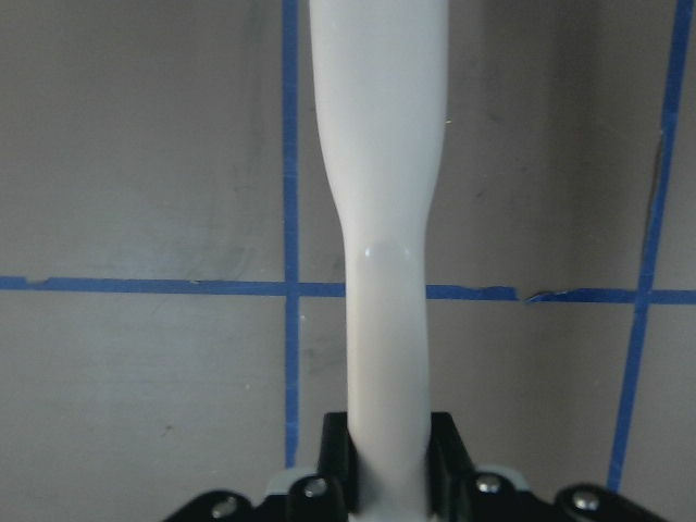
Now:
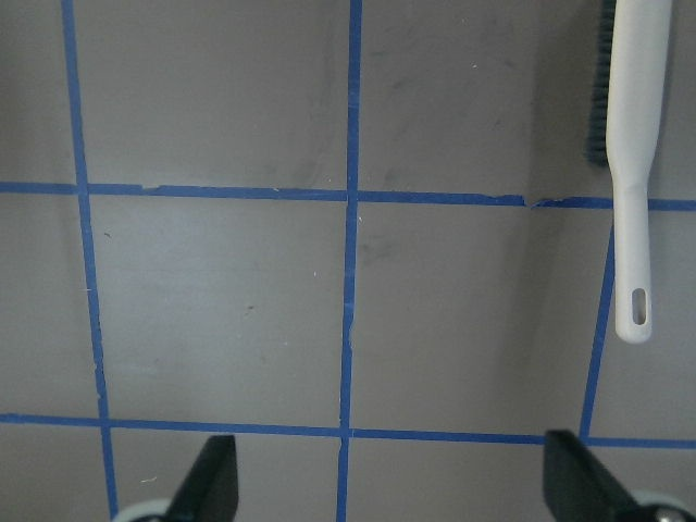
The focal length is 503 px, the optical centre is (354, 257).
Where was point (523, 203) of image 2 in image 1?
[515, 298]
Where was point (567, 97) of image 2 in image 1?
[570, 161]
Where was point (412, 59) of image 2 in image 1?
hidden
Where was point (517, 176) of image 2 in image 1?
[506, 263]
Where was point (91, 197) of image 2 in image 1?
out of view
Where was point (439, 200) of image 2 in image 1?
hidden
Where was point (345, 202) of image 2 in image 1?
[283, 297]
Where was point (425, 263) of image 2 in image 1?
hidden
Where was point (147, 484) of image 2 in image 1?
out of view
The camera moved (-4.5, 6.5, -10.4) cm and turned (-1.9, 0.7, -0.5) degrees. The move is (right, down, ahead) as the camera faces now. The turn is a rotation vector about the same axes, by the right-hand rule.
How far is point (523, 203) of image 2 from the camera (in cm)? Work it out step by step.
Match in image 1: (515, 298)
Lens distortion: small
With the camera's turn undone = (515, 298) rotated by (1.9, -0.7, 0.5) degrees = (508, 282)
Parallax in y = 282 - 203 = 79 px
Pixels from centre = 282 - 257 = 25 px
Depth = (focal length * move down - pixels from centre * move ahead) / parallax = (503 * 6.5 - 25 * (-10.4)) / 79 = (3269.5 - (-260)) / 79 = 3529.5 / 79 = 44.7 cm
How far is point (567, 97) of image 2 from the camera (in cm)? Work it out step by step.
Match in image 1: (570, 161)
Lens distortion: small
With the camera's turn undone = (570, 161) rotated by (1.9, -0.7, 0.5) degrees = (565, 146)
Parallax in y = 146 - 97 = 49 px
Pixels from centre = 146 - 257 = -111 px
Depth = (focal length * move down - pixels from centre * move ahead) / parallax = (503 * 6.5 - (-111) * (-10.4)) / 49 = (3269.5 - 1154.4) / 49 = 2115.1 / 49 = 43.2 cm
